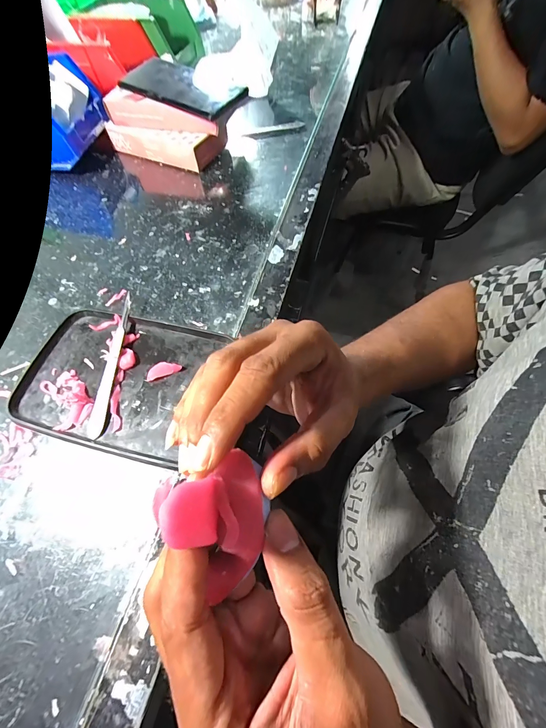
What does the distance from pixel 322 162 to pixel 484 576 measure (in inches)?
17.90

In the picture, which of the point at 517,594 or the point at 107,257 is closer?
the point at 517,594

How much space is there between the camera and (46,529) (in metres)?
0.219

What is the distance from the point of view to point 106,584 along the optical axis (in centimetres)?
20.2

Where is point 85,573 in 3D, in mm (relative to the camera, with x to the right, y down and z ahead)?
(-126, 140, 205)

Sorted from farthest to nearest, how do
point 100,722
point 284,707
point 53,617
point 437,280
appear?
point 437,280, point 53,617, point 100,722, point 284,707

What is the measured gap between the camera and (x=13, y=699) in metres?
0.177

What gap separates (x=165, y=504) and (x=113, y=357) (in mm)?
214

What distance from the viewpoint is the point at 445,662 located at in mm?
171

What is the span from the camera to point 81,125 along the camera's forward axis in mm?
388

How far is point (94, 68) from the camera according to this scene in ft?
1.407

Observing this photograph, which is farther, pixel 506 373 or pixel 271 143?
pixel 271 143

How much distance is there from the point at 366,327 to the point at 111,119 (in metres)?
1.076

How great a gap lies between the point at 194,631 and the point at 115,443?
0.547 feet

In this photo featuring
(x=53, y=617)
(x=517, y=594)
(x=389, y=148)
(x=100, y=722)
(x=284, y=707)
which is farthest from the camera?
(x=389, y=148)

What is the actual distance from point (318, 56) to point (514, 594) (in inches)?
31.42

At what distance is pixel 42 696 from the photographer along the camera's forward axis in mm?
178

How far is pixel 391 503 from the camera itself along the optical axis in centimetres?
26.1

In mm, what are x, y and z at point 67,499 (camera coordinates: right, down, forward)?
(-153, 101, 227)

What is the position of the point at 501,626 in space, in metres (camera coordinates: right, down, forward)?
(0.109, 0.126, 0.146)

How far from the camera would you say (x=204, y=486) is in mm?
116

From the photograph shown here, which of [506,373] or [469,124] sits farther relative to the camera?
[469,124]

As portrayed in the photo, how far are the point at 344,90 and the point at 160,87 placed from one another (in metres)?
0.311
